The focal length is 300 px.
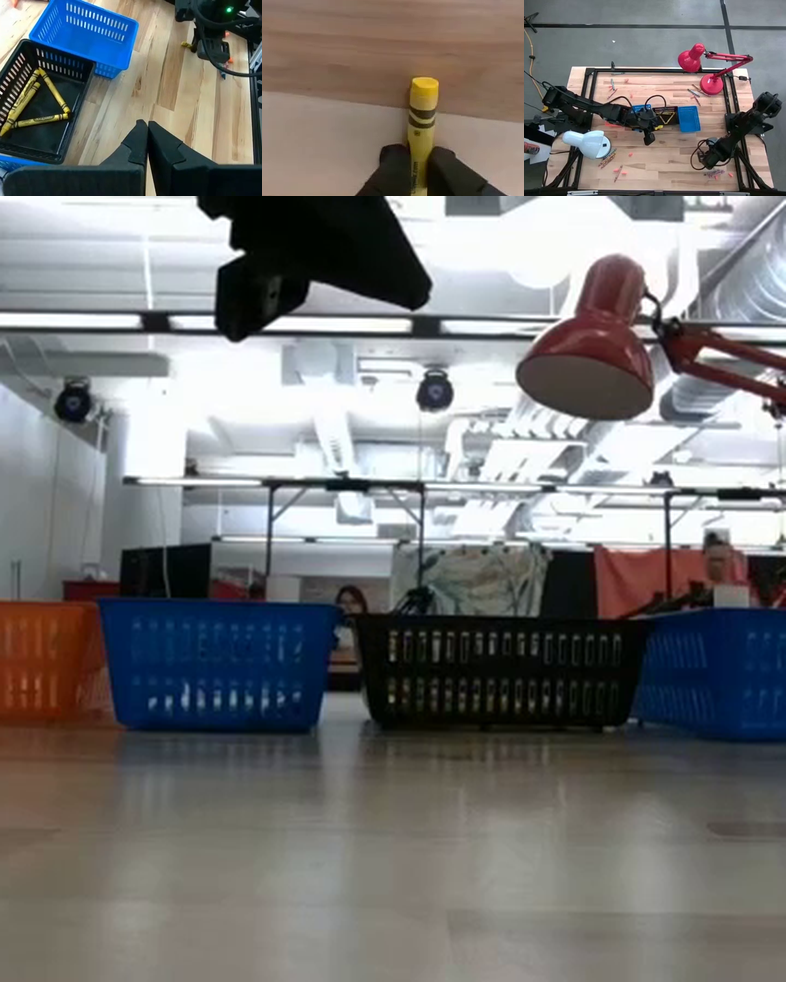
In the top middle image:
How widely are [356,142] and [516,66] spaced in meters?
0.05

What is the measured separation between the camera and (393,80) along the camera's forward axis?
3.16 inches

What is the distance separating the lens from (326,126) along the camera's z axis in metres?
0.08

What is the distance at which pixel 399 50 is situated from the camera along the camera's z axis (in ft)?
0.25

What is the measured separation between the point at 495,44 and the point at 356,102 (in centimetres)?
4.0

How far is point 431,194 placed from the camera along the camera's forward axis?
0.09 meters

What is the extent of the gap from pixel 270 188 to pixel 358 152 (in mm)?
30

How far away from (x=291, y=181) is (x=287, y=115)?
0.074 ft

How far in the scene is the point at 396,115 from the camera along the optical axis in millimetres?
85

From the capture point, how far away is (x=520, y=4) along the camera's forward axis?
7.5 centimetres

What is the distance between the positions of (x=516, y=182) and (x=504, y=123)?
24 mm

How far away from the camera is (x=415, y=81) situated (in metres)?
0.08

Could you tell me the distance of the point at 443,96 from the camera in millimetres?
84

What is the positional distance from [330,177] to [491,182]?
0.05 m

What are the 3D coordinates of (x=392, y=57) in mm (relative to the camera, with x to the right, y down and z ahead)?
(0, -10, 78)

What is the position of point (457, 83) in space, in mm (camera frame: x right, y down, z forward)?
(17, -4, 82)

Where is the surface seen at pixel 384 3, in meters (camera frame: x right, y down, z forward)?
(-0.002, -0.023, 0.072)

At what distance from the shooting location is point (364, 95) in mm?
81
